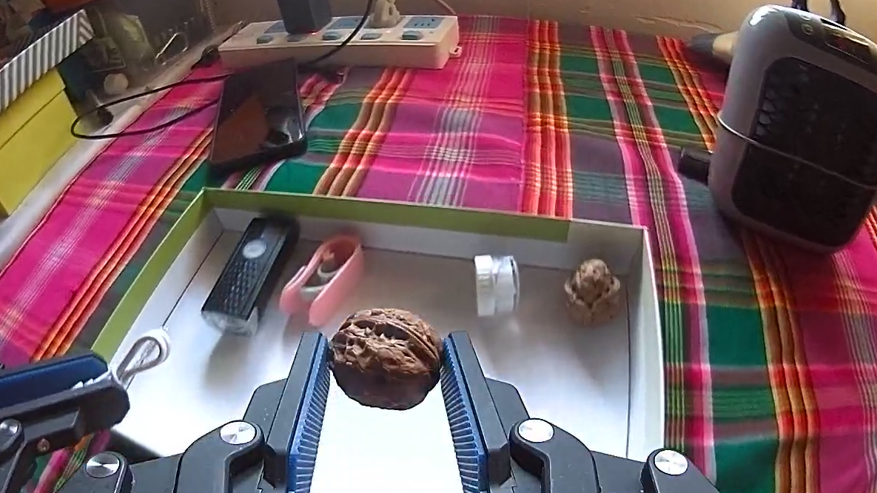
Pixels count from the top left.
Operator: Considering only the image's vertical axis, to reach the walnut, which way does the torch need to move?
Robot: down
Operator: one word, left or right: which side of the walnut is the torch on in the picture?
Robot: left
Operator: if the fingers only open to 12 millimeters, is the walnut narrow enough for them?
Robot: no
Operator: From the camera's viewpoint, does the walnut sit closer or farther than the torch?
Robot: closer
